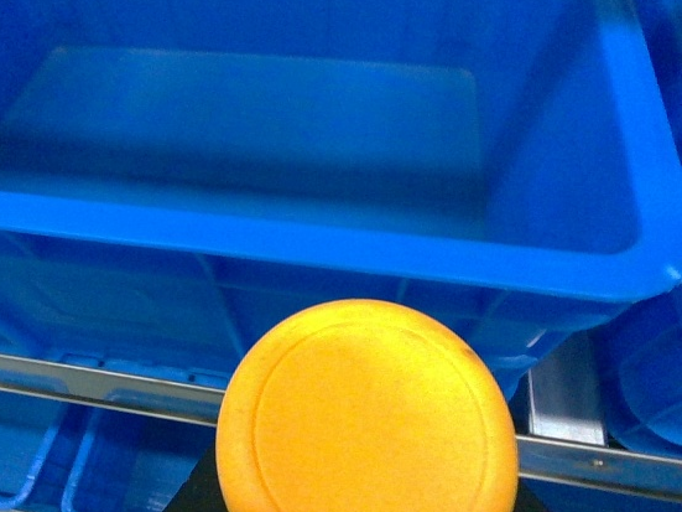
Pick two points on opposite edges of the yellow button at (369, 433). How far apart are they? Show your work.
Real size ≈ 3.8 cm
Endpoints: (217, 433), (514, 433)
Apparent size = 514 - 217 = 297 px
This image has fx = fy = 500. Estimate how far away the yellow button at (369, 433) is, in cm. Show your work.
Depth = focal length · real size / apparent size = 500 · 3.8 / 297 = 6.4 cm
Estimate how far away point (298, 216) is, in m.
0.36
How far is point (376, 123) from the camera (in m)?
0.40
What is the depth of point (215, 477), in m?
0.07
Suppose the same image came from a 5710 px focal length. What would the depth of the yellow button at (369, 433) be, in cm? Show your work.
Depth = focal length · real size / apparent size = 5710 · 3.8 / 297 = 73.1 cm
